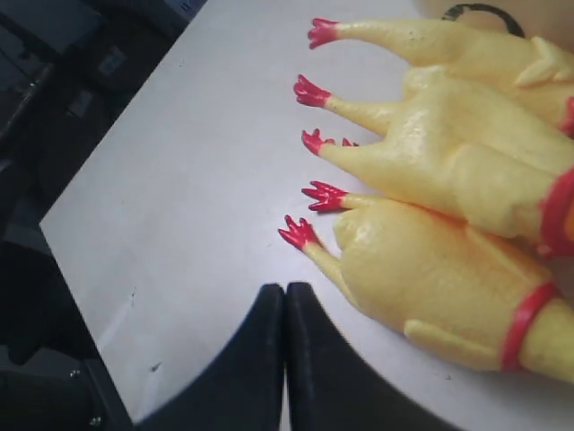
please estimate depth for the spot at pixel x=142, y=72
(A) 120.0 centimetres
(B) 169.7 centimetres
(B)
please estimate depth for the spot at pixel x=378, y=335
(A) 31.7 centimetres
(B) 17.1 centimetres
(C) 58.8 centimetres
(A)
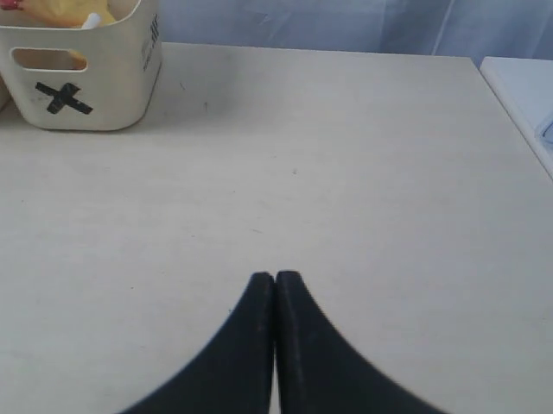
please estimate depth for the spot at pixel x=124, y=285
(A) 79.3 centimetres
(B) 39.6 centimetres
(B)
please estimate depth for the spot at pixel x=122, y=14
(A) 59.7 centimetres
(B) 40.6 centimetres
(A)
